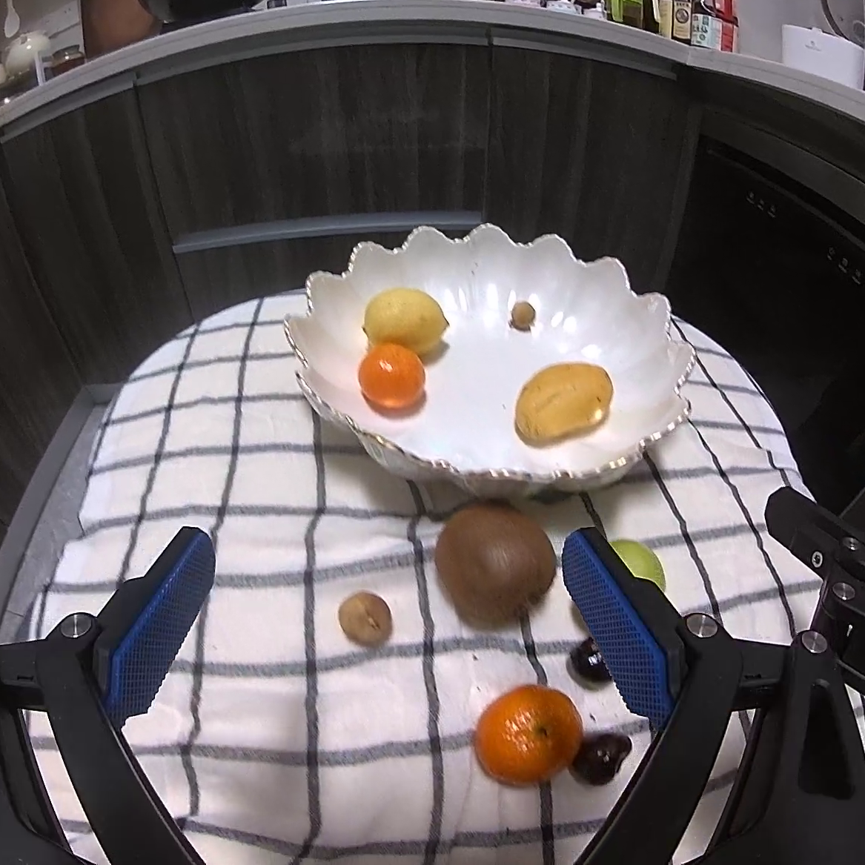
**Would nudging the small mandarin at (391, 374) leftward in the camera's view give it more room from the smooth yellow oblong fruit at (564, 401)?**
yes

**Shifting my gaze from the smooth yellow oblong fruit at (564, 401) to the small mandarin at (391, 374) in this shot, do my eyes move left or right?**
left

